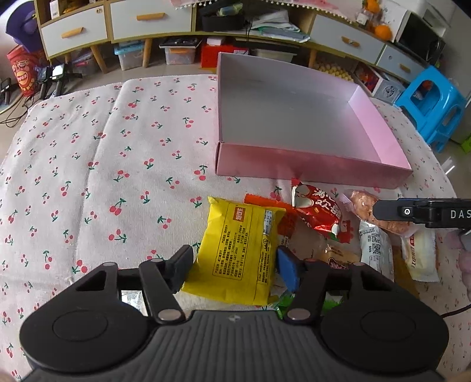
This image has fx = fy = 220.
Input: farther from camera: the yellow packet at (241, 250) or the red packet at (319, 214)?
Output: The red packet
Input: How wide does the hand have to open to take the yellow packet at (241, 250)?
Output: About 4.8 centimetres
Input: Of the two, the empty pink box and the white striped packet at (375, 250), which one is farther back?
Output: The empty pink box
